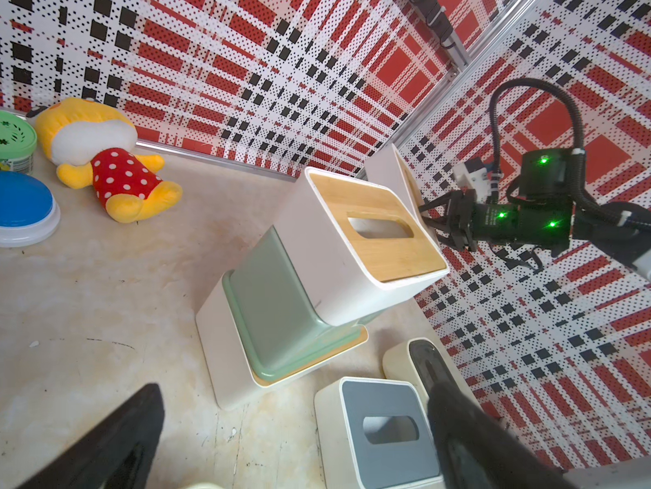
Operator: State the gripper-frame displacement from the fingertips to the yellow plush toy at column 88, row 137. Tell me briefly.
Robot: The move is 27.4cm left, 4.0cm up and 32.1cm forward.
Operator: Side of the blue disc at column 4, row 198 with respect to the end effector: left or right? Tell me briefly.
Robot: left
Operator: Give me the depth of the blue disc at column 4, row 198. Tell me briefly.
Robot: Looks like 30.0cm.
